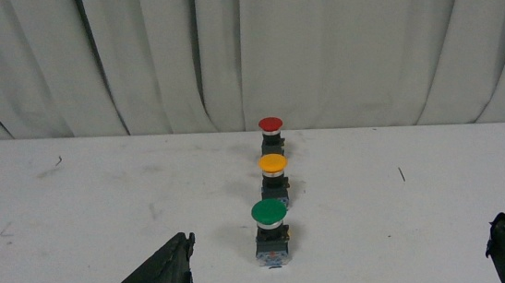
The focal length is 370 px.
[request] Say how far the tool tip is from the upright yellow button located at (273,165).
A) 20.6 centimetres B) 37.7 centimetres
[reply] B) 37.7 centimetres
